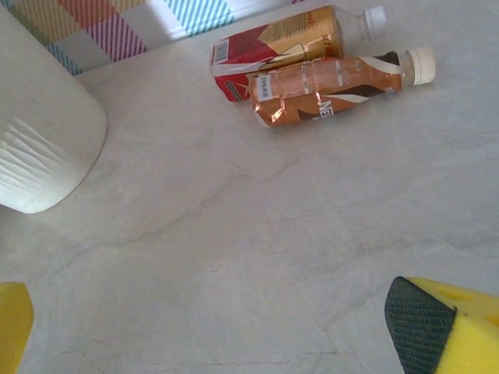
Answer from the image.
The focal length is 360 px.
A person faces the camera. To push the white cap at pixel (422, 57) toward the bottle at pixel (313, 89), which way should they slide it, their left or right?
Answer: Right
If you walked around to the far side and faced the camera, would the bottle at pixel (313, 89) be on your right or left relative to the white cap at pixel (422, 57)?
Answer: Right
